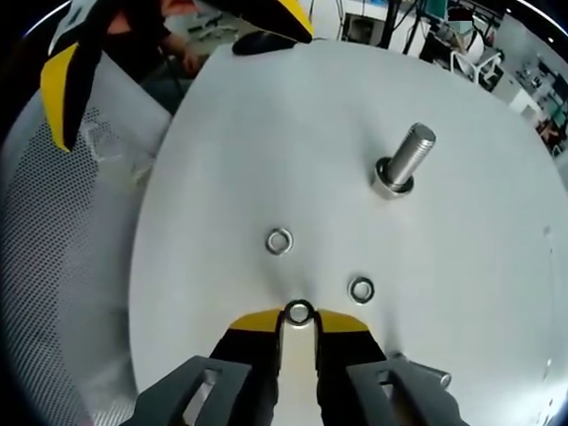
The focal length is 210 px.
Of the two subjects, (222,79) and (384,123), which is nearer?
(384,123)

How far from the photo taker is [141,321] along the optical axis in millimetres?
118

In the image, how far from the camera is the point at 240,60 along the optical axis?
0.883ft

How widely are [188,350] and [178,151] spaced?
176 millimetres

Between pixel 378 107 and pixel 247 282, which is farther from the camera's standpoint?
pixel 378 107

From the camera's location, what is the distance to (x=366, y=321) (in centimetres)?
11.9

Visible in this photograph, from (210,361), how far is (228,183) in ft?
0.442

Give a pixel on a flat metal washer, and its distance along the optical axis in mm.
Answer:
(299, 312), 122 mm

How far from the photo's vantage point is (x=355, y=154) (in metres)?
0.176

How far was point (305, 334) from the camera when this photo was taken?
0.118 m

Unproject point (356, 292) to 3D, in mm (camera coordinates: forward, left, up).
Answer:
(128, -49, -53)

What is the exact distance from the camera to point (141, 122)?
17.8cm

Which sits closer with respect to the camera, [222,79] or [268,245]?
[268,245]

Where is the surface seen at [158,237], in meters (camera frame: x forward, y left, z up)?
(0.147, 0.101, -0.019)

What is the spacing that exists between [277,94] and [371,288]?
221 millimetres

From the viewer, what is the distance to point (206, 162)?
176 millimetres

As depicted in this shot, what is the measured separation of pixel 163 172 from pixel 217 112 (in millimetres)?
90

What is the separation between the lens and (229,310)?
0.409 ft
